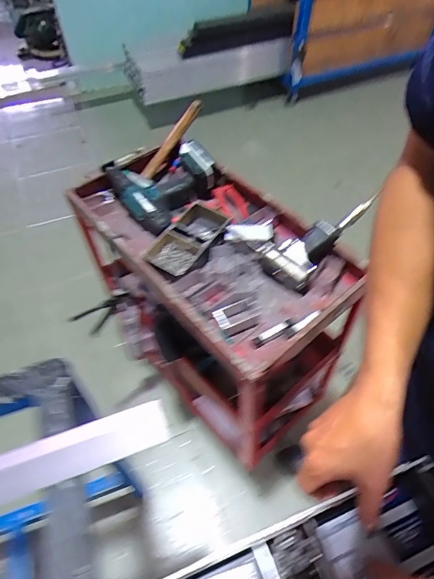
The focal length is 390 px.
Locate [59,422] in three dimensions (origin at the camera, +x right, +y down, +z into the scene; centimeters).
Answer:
(-20.2, 17.0, 50.2)

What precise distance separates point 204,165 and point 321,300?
421 millimetres

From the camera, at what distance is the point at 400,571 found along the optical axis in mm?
369

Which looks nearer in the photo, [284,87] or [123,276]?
[123,276]

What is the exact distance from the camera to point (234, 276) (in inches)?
32.89

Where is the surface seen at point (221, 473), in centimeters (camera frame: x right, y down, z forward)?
(1.5, 57.0, 120.9)

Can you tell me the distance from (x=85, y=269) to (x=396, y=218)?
4.682 feet

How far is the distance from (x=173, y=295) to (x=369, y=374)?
47.7 cm

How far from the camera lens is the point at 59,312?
5.496ft

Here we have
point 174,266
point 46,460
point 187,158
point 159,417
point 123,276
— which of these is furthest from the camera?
point 123,276

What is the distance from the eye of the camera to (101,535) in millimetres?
1091

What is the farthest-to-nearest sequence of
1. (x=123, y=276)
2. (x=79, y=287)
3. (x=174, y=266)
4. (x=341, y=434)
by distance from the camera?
(x=79, y=287), (x=123, y=276), (x=174, y=266), (x=341, y=434)

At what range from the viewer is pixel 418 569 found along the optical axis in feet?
1.219

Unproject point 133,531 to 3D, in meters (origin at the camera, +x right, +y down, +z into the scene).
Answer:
(-0.237, 0.686, 1.106)

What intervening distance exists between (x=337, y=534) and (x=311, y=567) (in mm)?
39

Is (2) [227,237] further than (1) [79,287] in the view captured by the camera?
No

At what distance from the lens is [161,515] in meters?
1.139

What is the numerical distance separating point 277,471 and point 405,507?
875 mm

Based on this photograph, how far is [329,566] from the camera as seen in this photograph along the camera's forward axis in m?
0.371

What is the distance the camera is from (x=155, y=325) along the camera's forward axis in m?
0.988

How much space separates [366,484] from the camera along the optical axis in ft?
1.157

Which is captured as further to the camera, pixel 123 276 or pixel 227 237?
pixel 123 276

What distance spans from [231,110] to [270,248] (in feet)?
5.484
